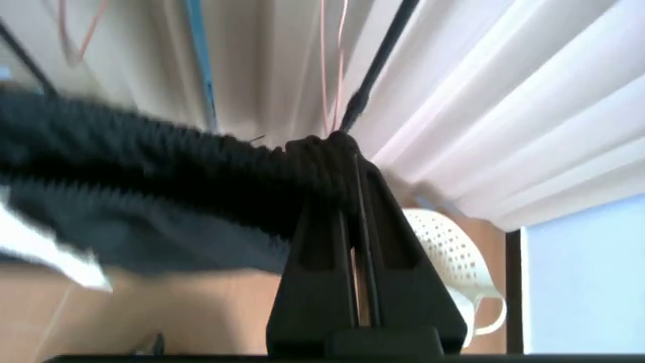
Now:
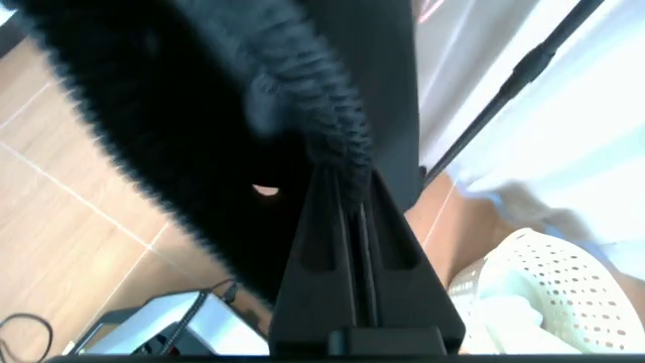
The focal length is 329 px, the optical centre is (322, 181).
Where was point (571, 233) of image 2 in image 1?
[432, 198]
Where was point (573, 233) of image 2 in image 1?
[433, 198]
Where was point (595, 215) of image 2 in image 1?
[442, 181]
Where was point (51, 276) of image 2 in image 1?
out of view
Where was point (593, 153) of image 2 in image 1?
[426, 140]
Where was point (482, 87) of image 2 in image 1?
[335, 106]
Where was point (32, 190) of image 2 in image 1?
out of view
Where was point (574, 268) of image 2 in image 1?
[437, 226]
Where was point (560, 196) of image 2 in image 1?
[415, 174]
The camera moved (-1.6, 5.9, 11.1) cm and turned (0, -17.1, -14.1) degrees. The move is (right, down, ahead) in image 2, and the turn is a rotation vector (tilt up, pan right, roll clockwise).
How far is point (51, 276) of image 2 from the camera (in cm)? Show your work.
Same point in image 1: out of view, so can't triangulate
Estimated depth ≈ 109.0 cm
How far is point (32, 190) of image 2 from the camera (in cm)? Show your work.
Same point in image 1: out of view, so can't triangulate
Estimated depth ≈ 119.0 cm
